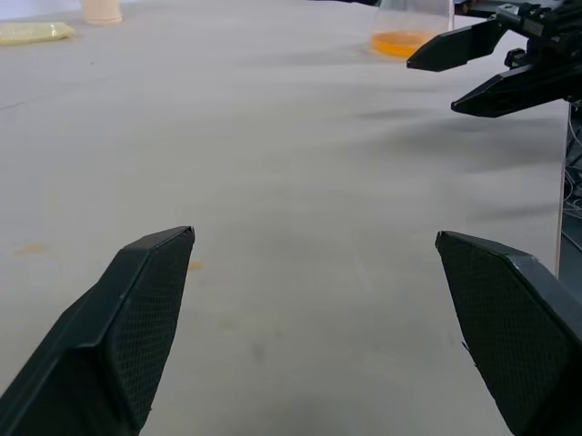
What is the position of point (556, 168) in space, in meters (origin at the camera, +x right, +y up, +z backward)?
(0.173, 0.033, -0.227)

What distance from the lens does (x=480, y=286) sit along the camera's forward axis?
80 mm

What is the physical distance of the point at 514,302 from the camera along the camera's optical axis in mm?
69

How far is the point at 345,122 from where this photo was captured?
27.4cm

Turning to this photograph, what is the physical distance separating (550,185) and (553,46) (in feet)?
0.28

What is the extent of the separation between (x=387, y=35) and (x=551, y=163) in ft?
0.89

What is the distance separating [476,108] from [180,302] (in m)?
0.24

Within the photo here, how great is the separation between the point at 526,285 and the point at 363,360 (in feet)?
0.20

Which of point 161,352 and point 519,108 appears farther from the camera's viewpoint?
point 519,108

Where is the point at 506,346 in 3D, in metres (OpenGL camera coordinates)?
(0.043, -0.026, -0.070)

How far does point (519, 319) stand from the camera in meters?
0.07

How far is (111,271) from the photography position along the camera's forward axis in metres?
0.07

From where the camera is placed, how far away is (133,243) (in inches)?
3.15

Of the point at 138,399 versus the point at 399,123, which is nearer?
the point at 138,399

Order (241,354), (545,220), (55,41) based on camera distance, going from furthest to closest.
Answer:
1. (55,41)
2. (545,220)
3. (241,354)

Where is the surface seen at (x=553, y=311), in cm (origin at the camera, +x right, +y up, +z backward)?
(4.6, -1.6, -6.0)

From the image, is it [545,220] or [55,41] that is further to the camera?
[55,41]

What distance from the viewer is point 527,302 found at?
2.56 inches

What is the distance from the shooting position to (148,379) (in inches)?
2.72

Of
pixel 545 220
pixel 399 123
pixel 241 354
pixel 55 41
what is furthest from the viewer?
pixel 55 41

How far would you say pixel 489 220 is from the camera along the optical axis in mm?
186

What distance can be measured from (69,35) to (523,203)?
60.0 centimetres

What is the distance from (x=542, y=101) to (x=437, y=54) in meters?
0.09
